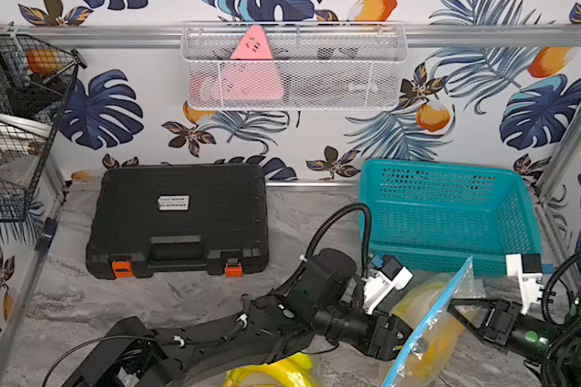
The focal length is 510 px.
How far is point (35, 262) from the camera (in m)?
1.154
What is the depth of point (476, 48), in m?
0.996
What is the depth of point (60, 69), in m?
0.954
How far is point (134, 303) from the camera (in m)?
1.032
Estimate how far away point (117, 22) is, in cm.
94.3
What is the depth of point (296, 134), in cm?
117.0
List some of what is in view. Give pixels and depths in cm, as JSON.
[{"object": "black plastic tool case", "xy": [148, 210], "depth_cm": 110.1}, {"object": "pink triangular item", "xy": [252, 68], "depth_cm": 93.9}]
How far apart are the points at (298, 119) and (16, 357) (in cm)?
75.6
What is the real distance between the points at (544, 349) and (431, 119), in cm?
61.5
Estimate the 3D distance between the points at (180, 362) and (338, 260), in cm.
28.1
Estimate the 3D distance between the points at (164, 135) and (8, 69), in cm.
33.4
